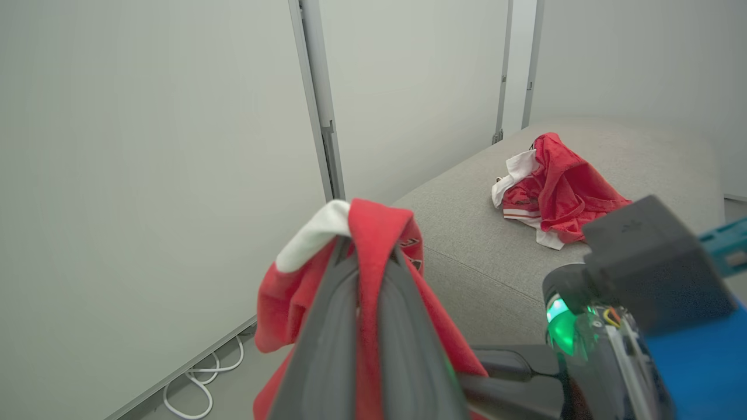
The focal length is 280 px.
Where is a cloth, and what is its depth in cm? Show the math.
Pixel: (553, 194)
Edge pixels: (528, 225), (586, 162)
Size in the image = √((586 − 528)² + (225 − 162)²) = 86 px
Physical size ≈ 12.7 cm
Depth = focal length × physical size / size in the image = 280 × 12.7 / 86 = 41.3 cm
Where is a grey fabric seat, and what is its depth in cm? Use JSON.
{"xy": [488, 264], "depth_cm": 43.7}
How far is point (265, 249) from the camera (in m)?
0.711
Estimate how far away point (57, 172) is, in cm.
40.5
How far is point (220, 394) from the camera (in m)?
0.636
